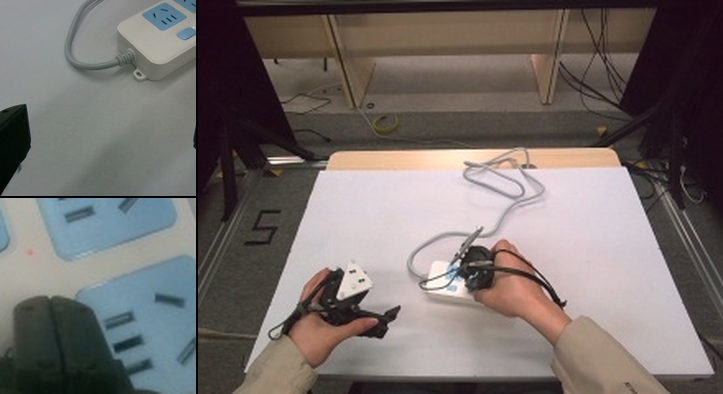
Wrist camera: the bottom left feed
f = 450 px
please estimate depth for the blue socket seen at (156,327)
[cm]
11.8 cm
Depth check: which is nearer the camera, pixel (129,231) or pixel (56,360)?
pixel (56,360)
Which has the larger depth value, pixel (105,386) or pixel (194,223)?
pixel (194,223)
